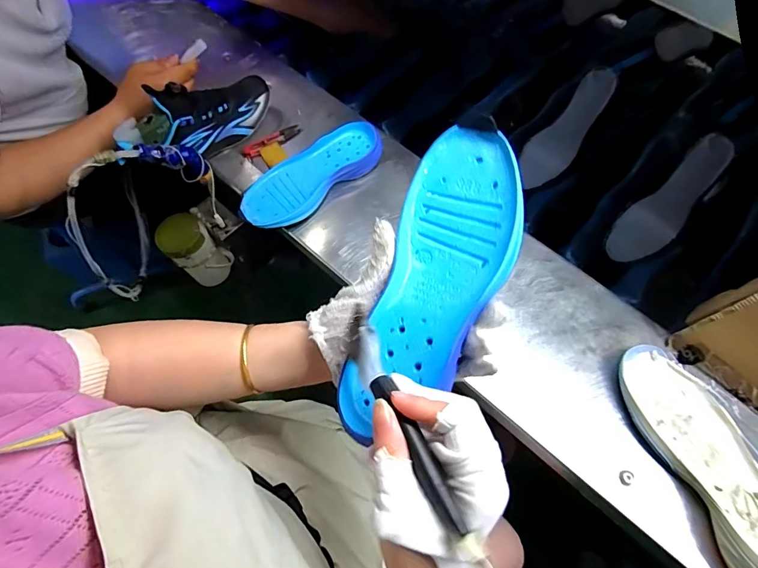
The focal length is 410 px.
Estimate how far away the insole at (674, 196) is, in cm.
63.9
